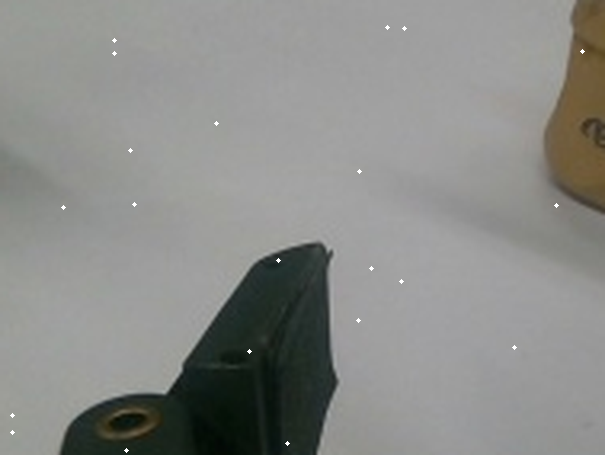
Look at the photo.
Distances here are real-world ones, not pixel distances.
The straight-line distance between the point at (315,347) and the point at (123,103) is 29.2 centimetres.
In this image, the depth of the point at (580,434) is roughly 17.0 centimetres.
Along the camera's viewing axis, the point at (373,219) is 25.8 centimetres out.
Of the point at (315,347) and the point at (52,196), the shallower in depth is the point at (315,347).
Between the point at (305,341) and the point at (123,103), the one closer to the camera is the point at (305,341).
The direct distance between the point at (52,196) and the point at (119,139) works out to 4.6 centimetres.
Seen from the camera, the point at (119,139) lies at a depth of 33.3 centimetres.
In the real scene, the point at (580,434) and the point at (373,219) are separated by 11.4 centimetres, point to point.
